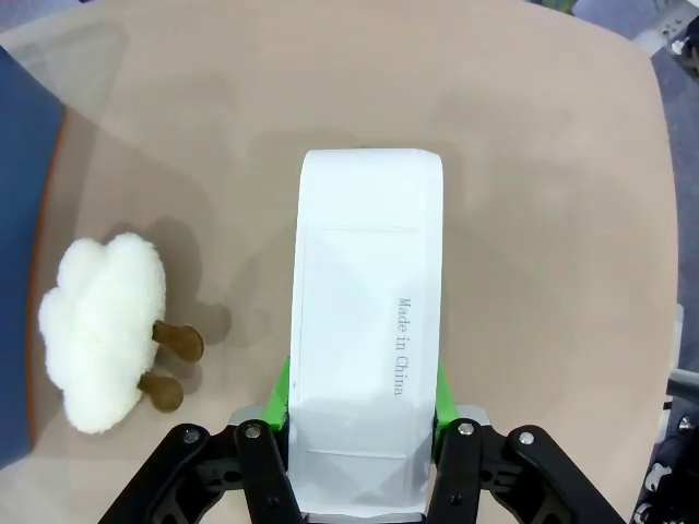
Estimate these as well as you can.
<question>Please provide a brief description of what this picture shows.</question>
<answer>A black and green gripper is positioned at a white plastic object above a beige surface, with a fluffy white plush toy lying to the left.</answer>
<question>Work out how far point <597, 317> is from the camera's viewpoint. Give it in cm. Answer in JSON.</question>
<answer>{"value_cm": 19.3}</answer>
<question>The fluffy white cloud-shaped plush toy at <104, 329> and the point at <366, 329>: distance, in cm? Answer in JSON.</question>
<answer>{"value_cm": 12.5}</answer>
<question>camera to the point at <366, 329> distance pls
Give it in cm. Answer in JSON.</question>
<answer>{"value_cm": 12.3}</answer>
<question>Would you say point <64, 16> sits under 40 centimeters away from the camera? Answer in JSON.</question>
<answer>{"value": true}</answer>
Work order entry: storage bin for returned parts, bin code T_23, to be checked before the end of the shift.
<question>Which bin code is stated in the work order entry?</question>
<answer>The stated bin code is T_23.</answer>
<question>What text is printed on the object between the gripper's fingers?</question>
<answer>Made in China</answer>
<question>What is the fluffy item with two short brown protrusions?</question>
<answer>It is a cloud-shaped plush toy with two brown legs.</answer>
